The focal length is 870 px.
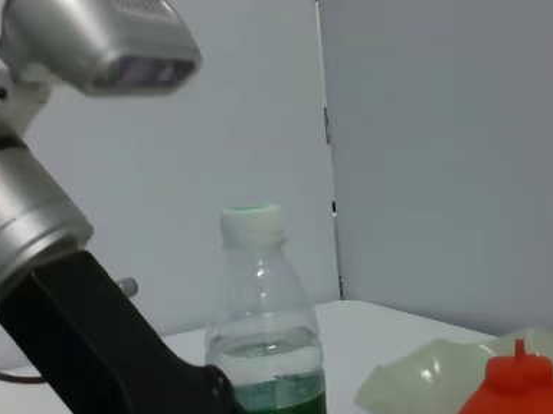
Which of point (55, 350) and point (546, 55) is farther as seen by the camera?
point (546, 55)

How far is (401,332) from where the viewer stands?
861 mm

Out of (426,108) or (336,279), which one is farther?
(336,279)

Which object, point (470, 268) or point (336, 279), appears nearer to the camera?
point (470, 268)

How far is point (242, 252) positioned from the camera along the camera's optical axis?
1.433ft

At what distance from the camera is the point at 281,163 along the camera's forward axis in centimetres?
98.4

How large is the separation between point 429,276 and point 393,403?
382 millimetres

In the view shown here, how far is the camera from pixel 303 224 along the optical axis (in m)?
1.004

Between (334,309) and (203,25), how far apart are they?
346mm

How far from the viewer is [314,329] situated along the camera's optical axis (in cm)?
44.4

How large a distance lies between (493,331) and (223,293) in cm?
46.3

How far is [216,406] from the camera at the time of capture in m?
0.362

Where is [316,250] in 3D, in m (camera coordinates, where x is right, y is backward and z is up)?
(0.046, -1.016, -0.051)

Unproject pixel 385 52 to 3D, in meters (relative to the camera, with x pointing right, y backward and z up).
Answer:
(0.113, -0.904, 0.162)

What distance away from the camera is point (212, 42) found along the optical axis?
93.2 centimetres

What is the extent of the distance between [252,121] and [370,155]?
0.446 feet

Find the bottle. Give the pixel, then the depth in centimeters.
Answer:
[267, 387], 42.4 centimeters

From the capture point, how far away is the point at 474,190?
829mm
